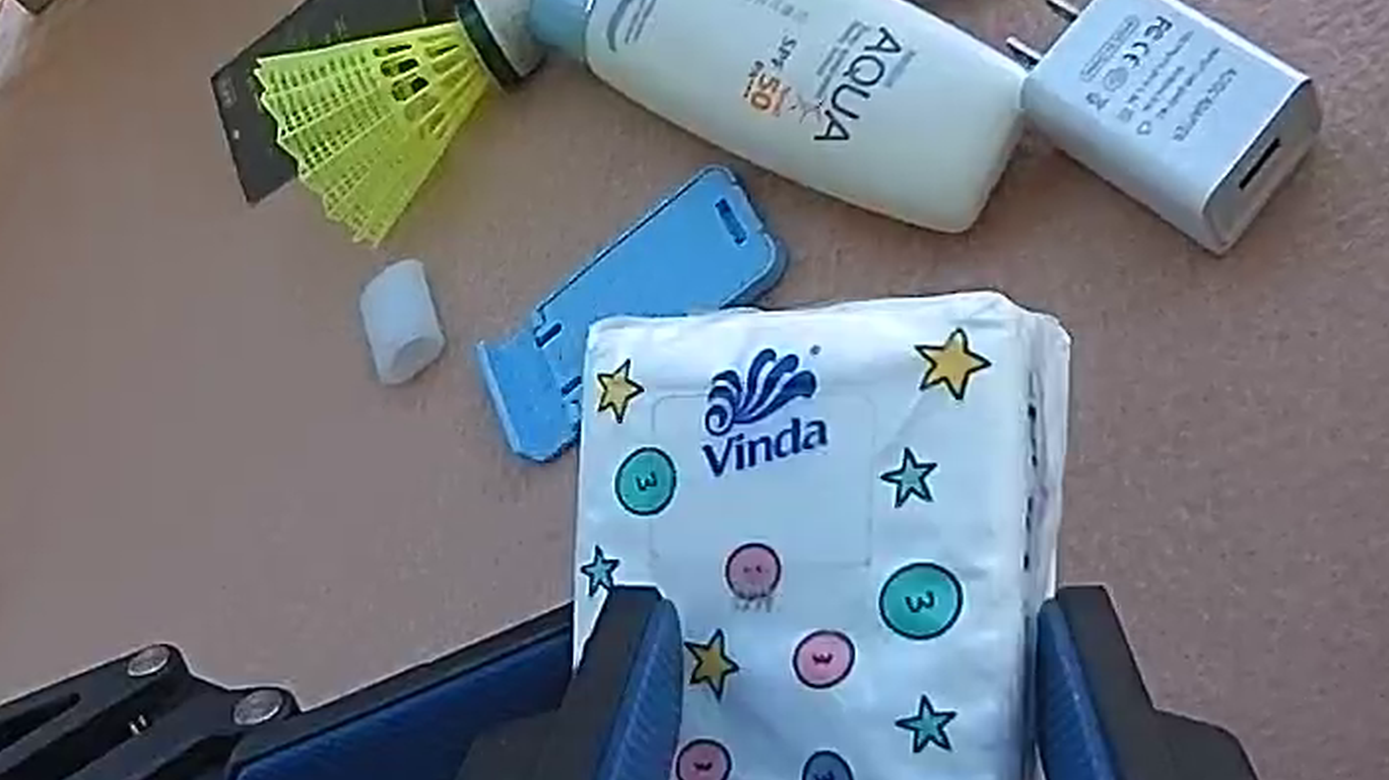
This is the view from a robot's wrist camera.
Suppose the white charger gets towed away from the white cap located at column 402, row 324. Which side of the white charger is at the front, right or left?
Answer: Right.
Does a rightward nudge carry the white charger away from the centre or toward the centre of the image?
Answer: Away from the centre.
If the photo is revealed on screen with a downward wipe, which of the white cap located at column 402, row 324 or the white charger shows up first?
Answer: The white charger.
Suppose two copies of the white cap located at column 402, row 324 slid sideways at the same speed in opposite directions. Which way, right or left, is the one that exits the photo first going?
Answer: Left.
